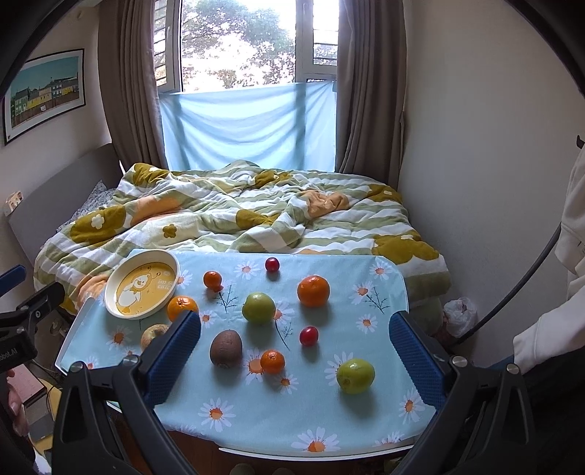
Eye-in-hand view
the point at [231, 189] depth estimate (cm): 115.8
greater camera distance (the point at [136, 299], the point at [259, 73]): point at [259, 73]
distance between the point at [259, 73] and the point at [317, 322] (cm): 159.8
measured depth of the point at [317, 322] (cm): 38.0
